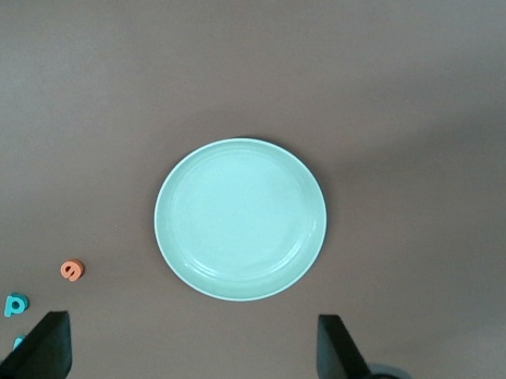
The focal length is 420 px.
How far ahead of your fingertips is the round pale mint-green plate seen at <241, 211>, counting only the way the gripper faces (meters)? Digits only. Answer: 0.339
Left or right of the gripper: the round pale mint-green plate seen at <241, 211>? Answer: right
